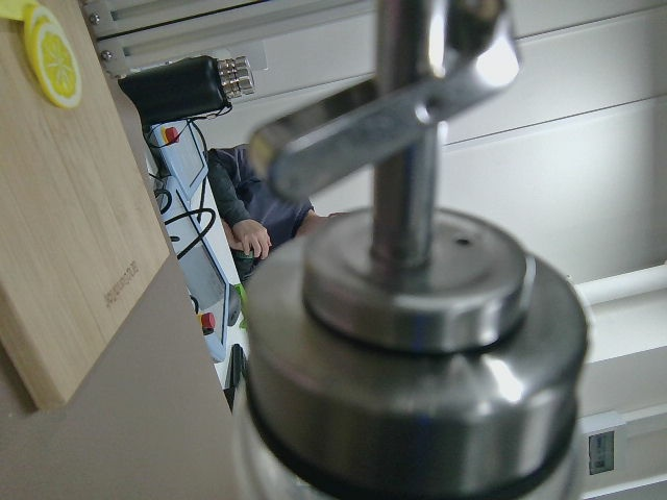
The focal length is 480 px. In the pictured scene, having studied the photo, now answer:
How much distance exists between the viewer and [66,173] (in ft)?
1.091

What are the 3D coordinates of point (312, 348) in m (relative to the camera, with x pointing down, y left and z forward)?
(0.027, 0.006, 0.130)

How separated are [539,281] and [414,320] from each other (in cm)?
5.5

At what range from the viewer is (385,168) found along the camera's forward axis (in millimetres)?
125

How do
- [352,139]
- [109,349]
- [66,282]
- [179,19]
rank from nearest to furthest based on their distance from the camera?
[352,139] → [66,282] → [109,349] → [179,19]

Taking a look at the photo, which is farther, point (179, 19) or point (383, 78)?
point (179, 19)

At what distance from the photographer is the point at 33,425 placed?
271mm

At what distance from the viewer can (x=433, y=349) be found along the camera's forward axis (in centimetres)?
12.3

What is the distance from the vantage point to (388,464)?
0.120 metres

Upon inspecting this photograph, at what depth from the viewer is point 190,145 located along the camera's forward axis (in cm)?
100.9

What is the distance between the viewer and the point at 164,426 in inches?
17.06

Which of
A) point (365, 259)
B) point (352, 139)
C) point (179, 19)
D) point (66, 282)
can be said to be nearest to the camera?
point (352, 139)

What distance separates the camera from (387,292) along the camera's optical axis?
126 mm

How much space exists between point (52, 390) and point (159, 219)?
0.932 feet

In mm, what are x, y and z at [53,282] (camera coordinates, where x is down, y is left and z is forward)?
(21, 171, 292)

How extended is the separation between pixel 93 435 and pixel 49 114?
22.1 cm

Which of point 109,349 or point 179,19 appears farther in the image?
point 179,19

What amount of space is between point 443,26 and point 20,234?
0.261m

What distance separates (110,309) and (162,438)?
0.141 metres

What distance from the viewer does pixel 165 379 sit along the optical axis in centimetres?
45.8

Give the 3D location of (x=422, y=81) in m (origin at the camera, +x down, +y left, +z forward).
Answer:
(-0.038, -0.020, 0.111)

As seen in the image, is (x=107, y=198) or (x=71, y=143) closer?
(x=71, y=143)

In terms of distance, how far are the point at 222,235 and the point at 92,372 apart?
0.905 metres
